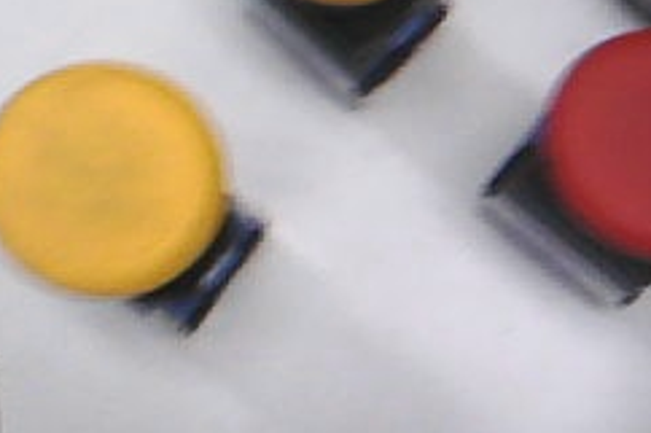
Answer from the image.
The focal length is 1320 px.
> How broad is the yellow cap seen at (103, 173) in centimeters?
3.8 cm
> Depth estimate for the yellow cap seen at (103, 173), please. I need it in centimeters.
20.4 cm
